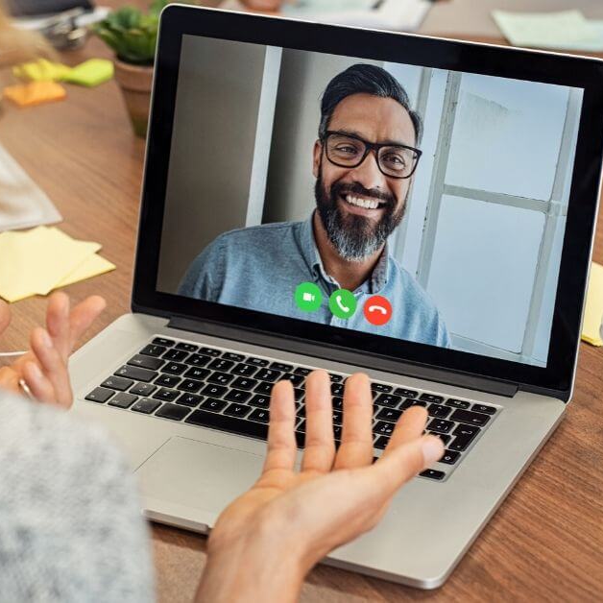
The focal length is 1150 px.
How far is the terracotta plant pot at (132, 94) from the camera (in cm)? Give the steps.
Opposite edges: (137, 65), (137, 137)
Physical size ≈ 9.0 cm
Size in pixels = 137 - 65 = 72 px
Depth = focal length * physical size / size in pixels = 1150 * 9.0 / 72 = 143.8 cm
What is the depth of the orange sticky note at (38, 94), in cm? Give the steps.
Opposite edges: (5, 98), (64, 87)
Physical size ≈ 8.4 cm
Size in pixels = sqrt((64 - 5)^2 + (98 - 87)^2) = 60 px
Depth = focal length * physical size / size in pixels = 1150 * 8.4 / 60 = 161.0 cm
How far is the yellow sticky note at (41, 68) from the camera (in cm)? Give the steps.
Opposite edges: (13, 68), (69, 71)
Physical size ≈ 8.1 cm
Size in pixels = sqrt((69 - 13)^2 + (71 - 68)^2) = 56 px
Depth = focal length * physical size / size in pixels = 1150 * 8.1 / 56 = 166.3 cm
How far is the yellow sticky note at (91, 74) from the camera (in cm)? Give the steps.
Opposite edges: (63, 76), (113, 76)
Physical size ≈ 7.2 cm
Size in pixels = 113 - 63 = 50 px
Depth = focal length * physical size / size in pixels = 1150 * 7.2 / 50 = 165.6 cm
